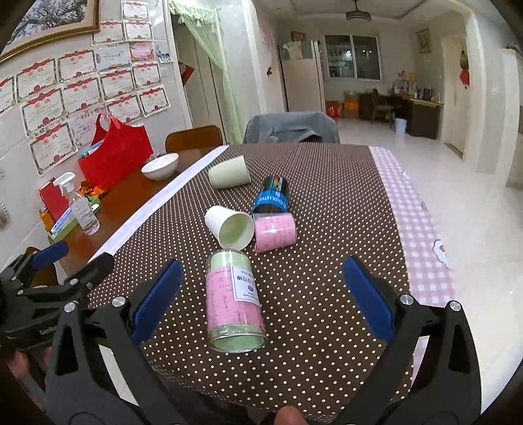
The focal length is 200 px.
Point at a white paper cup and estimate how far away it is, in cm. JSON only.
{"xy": [231, 173], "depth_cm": 52.2}
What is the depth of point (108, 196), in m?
0.688
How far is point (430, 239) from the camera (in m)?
0.285
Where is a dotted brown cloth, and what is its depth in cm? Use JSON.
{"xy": [322, 350], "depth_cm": 18.8}
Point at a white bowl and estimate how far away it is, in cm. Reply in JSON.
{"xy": [157, 170], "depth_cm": 67.6}
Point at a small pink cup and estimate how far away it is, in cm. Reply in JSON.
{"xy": [275, 230], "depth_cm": 31.7}
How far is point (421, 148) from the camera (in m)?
2.320
